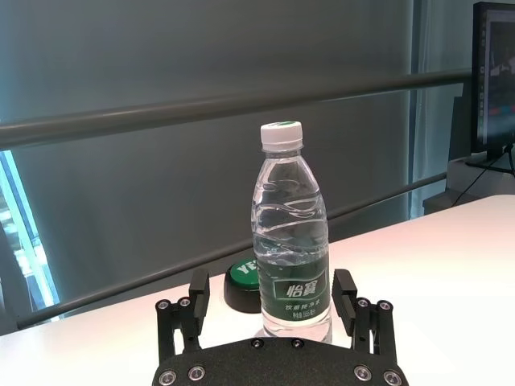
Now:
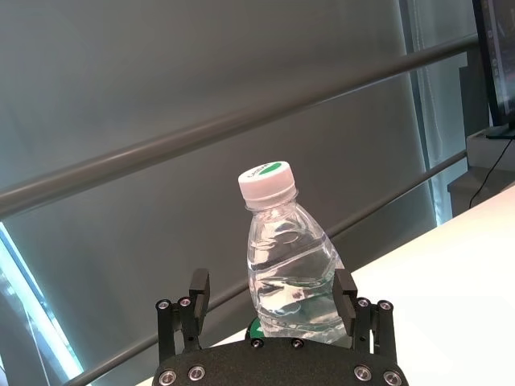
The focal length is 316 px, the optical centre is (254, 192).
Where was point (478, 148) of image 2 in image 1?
[456, 172]
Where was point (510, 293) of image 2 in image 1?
[445, 274]
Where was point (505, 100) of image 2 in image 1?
[484, 132]
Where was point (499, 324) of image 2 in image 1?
[430, 292]
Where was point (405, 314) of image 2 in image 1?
[362, 278]
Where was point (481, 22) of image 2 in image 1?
[477, 57]
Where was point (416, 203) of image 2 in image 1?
[393, 214]
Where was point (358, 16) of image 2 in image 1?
[373, 30]
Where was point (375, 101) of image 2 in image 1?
[374, 112]
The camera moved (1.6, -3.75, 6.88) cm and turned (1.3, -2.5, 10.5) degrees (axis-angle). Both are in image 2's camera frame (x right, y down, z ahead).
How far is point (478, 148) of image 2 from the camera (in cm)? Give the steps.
In image 1: (456, 172)
Lens distortion: small
Without the rotation = (456, 172) rotated by (-1.3, 2.5, -10.5) degrees = (469, 140)
Parallax in x = 469 - 478 = -9 px, too small to triangulate
Estimated depth ~ 103.5 cm
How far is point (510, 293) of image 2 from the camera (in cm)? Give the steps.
In image 1: (445, 274)
Lens distortion: small
Without the rotation = (445, 274) rotated by (-1.3, 2.5, -10.5) degrees = (478, 245)
Parallax in y = 245 - 293 = -48 px
Pixels from centre = 245 - 192 = 53 px
Depth = (focal length * move down - pixels from centre * move ahead) / parallax = (316 * (-3.75) - 53 * 6.88) / (-48) = (-1185 - 364.64) / (-48) = -1549.64 / (-48) = 32.3 cm
